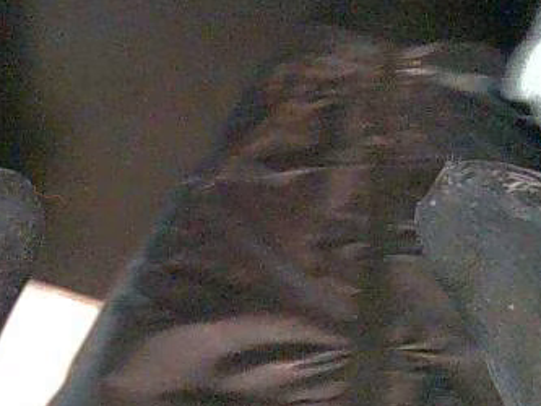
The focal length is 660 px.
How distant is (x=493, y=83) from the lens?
1.913 ft

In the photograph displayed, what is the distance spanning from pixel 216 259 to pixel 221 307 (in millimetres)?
35

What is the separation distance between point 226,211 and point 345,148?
12.5 centimetres

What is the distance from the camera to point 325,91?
1.735ft

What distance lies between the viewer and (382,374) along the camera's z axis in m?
0.270

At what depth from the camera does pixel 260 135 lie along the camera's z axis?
453 millimetres

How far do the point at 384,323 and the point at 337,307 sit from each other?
0.021m

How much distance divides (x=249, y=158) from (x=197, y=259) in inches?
4.65

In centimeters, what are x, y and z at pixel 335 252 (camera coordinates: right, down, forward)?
(3.2, 2.5, 34.0)

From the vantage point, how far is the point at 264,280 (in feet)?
1.028

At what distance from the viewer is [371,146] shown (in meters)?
0.458

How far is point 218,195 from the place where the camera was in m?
0.375

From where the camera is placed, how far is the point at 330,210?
0.376 m

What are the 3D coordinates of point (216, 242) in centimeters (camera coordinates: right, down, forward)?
(-2.8, 2.0, 33.3)

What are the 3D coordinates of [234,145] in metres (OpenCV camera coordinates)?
(-0.025, -0.039, 0.440)

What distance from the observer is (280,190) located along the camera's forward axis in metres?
0.389
